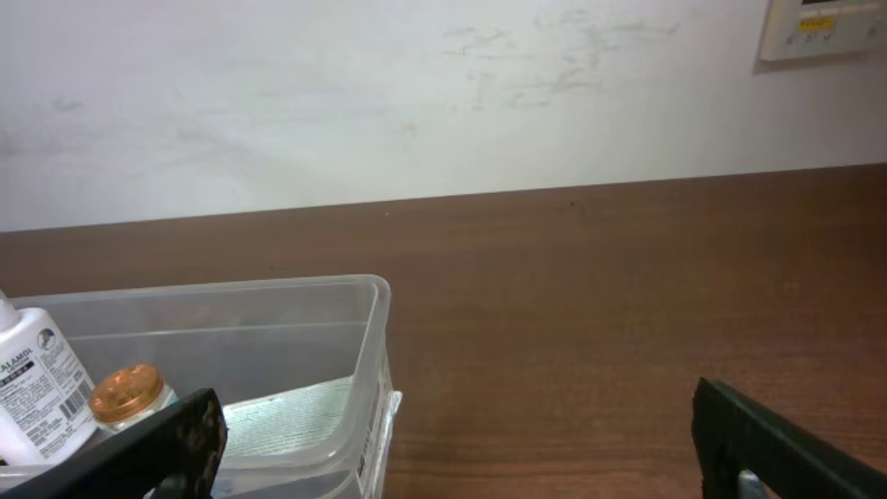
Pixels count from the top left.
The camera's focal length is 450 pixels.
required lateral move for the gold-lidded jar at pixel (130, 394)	left
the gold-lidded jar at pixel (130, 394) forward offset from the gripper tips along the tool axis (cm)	14.0
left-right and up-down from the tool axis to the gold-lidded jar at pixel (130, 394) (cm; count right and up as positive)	(-19.2, -12.6)
